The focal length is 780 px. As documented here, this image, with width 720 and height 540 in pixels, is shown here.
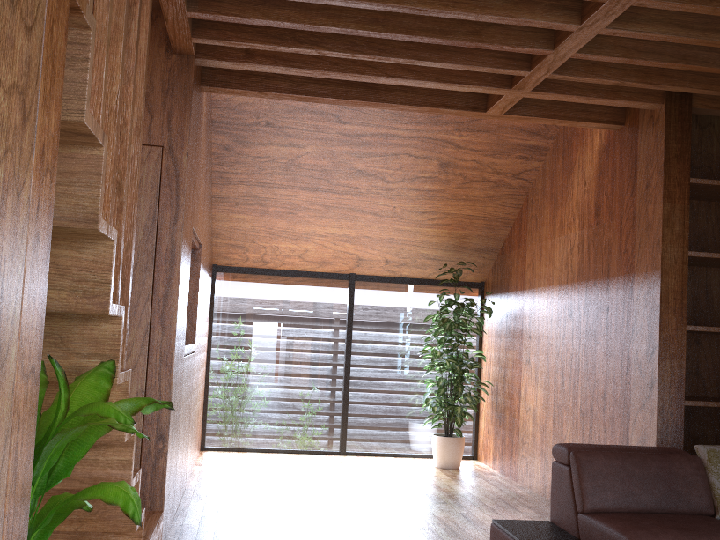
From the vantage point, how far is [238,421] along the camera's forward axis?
6.56 meters

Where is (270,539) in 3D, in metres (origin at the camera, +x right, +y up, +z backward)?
(-0.44, -1.32, -3.80)

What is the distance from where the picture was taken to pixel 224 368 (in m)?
6.58

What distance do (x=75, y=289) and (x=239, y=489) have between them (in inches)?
135

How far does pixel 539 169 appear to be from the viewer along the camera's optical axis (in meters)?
5.76

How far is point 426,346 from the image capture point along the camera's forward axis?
6.52m

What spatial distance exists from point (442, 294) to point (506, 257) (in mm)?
609

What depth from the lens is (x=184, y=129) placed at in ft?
12.0

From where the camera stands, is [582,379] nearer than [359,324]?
Yes

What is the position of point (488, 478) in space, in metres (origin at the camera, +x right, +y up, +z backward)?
(0.97, -1.58, -5.88)

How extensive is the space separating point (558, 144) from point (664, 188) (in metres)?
1.52

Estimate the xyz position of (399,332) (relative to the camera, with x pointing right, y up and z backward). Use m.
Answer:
(0.34, -0.55, -6.81)

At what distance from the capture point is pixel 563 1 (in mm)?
3132

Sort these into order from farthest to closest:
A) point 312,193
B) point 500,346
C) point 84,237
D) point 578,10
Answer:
1. point 500,346
2. point 312,193
3. point 578,10
4. point 84,237

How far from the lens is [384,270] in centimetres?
675

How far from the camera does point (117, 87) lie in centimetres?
199

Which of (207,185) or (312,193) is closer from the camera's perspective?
(207,185)

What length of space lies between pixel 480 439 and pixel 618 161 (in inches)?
121

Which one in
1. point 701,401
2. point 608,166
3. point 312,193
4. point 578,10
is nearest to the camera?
point 578,10

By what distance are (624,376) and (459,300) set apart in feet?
8.93

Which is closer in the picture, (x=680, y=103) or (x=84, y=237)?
(x=84, y=237)

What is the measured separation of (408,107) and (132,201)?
2.29 meters

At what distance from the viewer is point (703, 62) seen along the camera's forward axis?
351 centimetres
